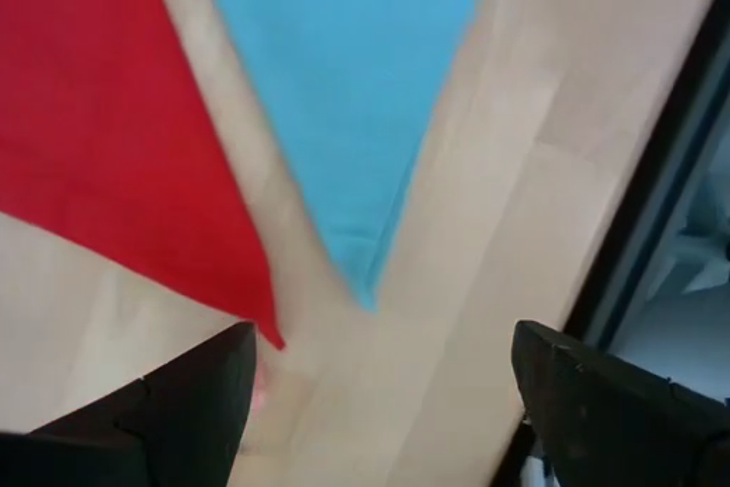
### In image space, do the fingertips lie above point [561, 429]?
Yes

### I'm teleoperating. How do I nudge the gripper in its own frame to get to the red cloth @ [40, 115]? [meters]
Left 0.110 m / up 0.049 m / forward 0.067 m

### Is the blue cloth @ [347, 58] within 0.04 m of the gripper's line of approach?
No

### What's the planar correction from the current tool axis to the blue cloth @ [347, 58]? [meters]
Left 0.004 m / up 0.068 m

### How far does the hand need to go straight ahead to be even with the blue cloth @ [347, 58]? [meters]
Approx. 0.088 m

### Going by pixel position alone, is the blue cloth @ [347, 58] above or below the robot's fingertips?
Above

